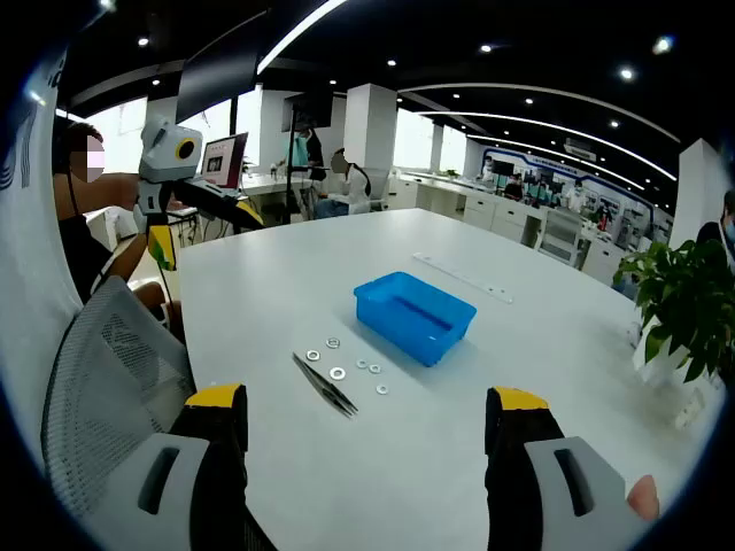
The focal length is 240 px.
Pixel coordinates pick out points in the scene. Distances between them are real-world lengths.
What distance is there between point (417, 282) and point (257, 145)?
13.869 feet

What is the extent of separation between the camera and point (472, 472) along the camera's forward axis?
17.7 cm

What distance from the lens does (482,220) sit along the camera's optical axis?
2547mm

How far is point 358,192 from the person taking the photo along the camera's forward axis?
240.5 cm

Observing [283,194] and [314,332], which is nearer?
[314,332]

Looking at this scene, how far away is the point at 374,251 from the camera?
67.2 centimetres

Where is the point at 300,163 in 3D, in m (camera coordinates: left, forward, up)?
(0.598, 1.896, 1.031)

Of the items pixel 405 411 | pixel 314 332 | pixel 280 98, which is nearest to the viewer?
pixel 405 411

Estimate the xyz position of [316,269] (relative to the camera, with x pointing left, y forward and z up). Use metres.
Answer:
(0.120, 0.549, 0.028)

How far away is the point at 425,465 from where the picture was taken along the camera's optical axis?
0.190 m

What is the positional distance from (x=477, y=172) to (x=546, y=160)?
6.703 ft

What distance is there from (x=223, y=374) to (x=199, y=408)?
0.236 m

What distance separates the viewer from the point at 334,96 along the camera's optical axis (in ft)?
12.529

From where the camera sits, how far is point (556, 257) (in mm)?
1940

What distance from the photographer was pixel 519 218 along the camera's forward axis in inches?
87.54

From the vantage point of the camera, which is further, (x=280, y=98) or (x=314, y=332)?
(x=280, y=98)

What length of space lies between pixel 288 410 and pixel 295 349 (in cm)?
10.2

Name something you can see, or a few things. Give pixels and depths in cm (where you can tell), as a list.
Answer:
- mesh office chair [105, 380]
- washers [337, 372]: 29.9 cm
